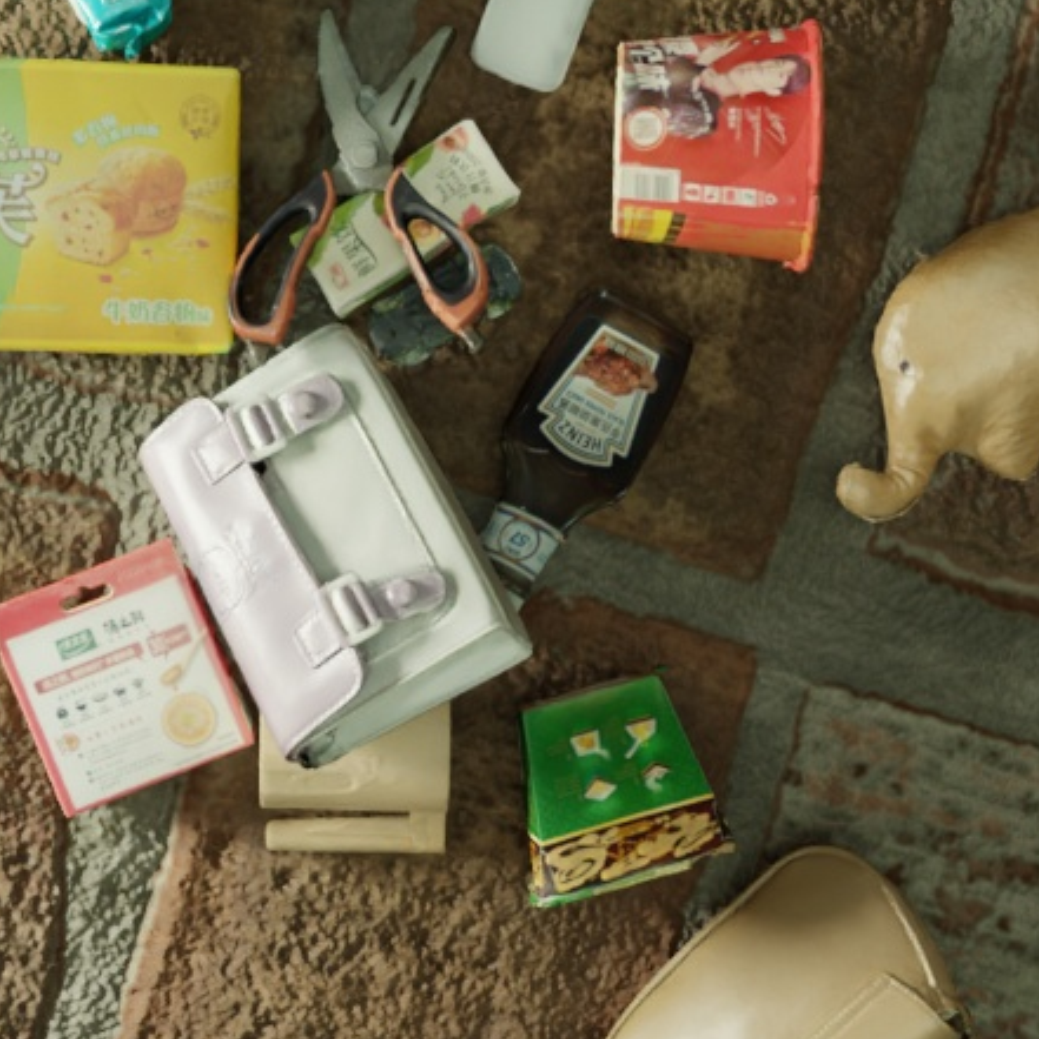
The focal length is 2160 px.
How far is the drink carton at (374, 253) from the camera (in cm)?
121.0
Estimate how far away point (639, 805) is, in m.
1.15
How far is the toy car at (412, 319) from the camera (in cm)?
122.0
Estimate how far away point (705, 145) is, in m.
1.13
